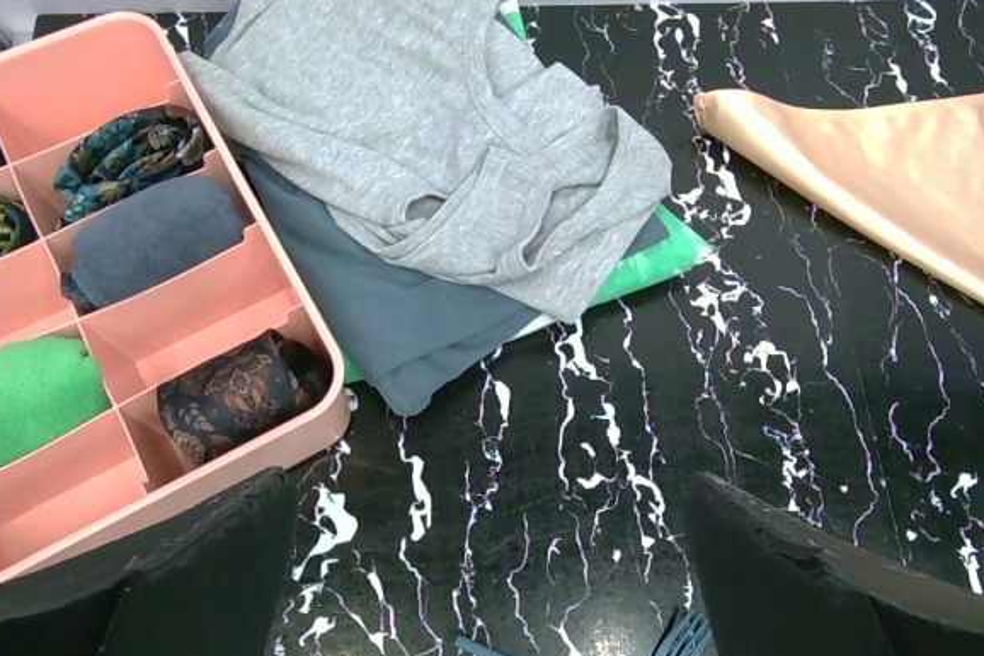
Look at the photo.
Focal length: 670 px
> Is the grey cloth at (x=469, y=161) located on the left relative to the gripper in this image?
A: Yes
B: No
A
> how much to nudge the hand left or right for the green cloth at (x=36, y=387)
A: left 23.9 cm
B: right 23.9 cm
A
> L/R offset to the pink tray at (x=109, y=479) from the tips?
A: left 23.8 cm
B: right 23.8 cm
A
> After going 51 cm forward, am I still short of the grey cloth at (x=469, y=161)?
A: Yes
B: No
B
> How far away along the pointing direction is the pink tray from the gripper fingertips?
A: 13.9 cm
B: 9.2 cm
C: 6.0 cm
A
> Distance the end effector must still advance to draw even with the green cloth at (x=36, y=387)?
A: 29.4 cm
B: 6.8 cm
C: 14.1 cm
C
